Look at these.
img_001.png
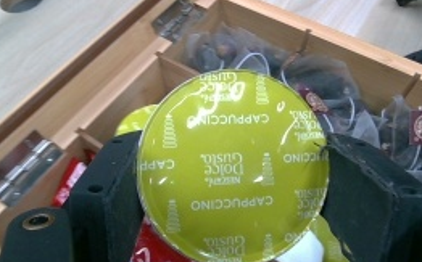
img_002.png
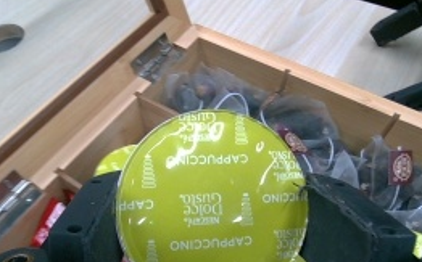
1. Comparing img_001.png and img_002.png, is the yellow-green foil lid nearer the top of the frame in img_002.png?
No.
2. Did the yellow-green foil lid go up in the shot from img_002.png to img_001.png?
Yes.
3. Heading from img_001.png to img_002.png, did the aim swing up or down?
Up.
